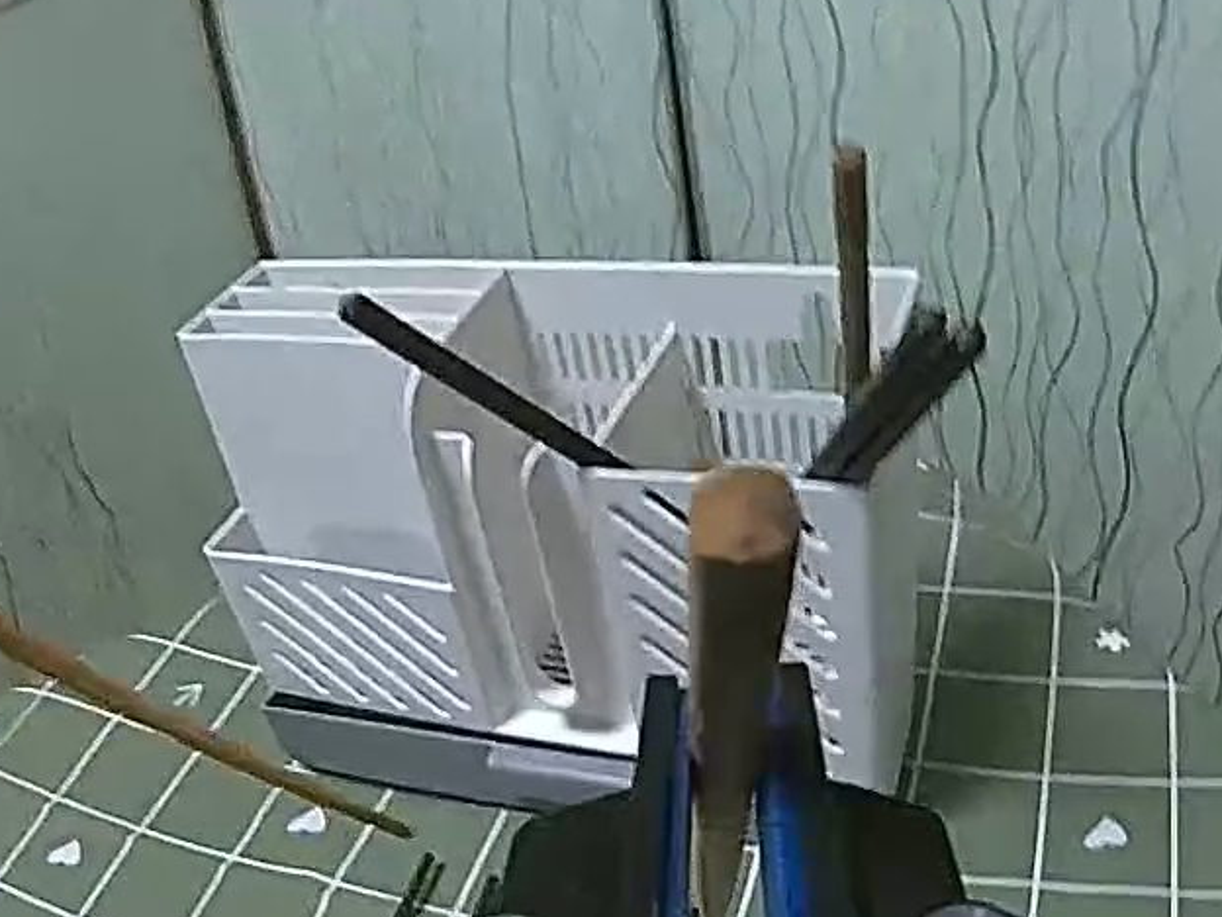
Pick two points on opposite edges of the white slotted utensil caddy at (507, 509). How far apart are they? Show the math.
Actual size ≈ 16.5 cm
Endpoints: (504, 739), (511, 263)
Size in pixels = √((511 − 504)² + (739 − 263)²) = 476 px
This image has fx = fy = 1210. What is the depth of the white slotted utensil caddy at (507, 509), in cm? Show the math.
Distance = focal length × actual size ÷ size in pixels = 1210 × 16.5 ÷ 476 = 41.9 cm
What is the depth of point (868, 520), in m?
0.316
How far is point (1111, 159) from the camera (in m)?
0.609
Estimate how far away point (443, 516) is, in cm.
36.1
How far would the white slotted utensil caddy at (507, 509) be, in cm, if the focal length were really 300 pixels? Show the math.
Distance = focal length × actual size ÷ size in pixels = 300 × 16.5 ÷ 476 = 10.4 cm
